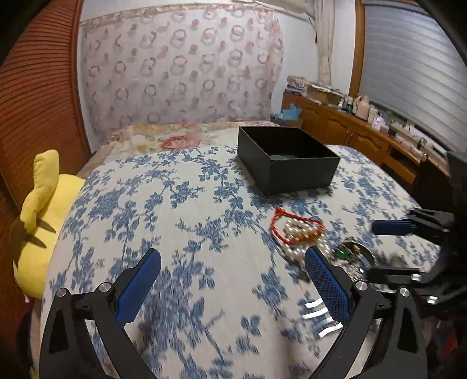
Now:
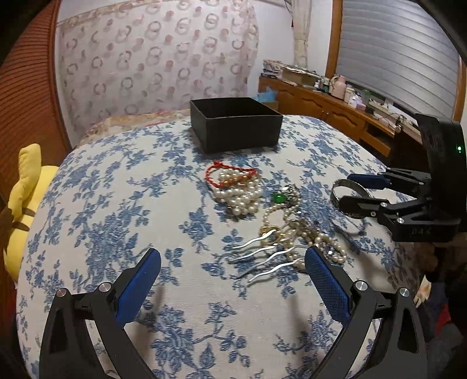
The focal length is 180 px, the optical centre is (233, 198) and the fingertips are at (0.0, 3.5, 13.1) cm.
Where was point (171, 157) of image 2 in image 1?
[224, 197]
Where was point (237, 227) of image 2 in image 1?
[309, 288]
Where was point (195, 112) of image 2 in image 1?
[247, 141]
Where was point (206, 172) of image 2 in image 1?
[270, 222]
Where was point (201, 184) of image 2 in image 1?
[267, 237]
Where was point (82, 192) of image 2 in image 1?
[117, 230]
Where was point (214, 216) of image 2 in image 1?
[286, 277]
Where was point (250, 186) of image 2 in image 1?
[319, 244]
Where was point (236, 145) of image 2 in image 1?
[294, 186]
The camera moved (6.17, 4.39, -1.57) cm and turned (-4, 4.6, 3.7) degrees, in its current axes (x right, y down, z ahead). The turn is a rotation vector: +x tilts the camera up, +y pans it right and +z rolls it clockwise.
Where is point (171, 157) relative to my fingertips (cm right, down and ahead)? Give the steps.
In image 1: (224, 197)
Lens distortion: too large to triangulate
Estimated depth ≈ 25.4 cm
Right of the camera ≈ -9.3 cm
Down from the camera ≈ -6.2 cm
Offset = (right, down, depth) - fingertips = (-9.3, -6.2, 25.4) - (0.0, 3.5, 13.1) = (-9.3, -9.7, 12.3) cm
Would the fingertips close on that exact spot? no
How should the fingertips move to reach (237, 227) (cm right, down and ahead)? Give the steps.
In image 1: (309, 288)
Lens distortion: too large to triangulate
Estimated depth ≈ 17.1 cm
Right of the camera = (x - centre x) × depth / focal length = (237 - 233) × 17.1 / 180 = 0.4 cm
Down from the camera = (y - centre y) × depth / focal length = (227 - 198) × 17.1 / 180 = 2.8 cm
Offset = (right, down, depth) - fingertips = (0.4, 2.8, 17.1) - (0.0, 3.5, 13.1) = (0.4, -0.7, 4.0) cm
Would the fingertips close on that exact spot? no
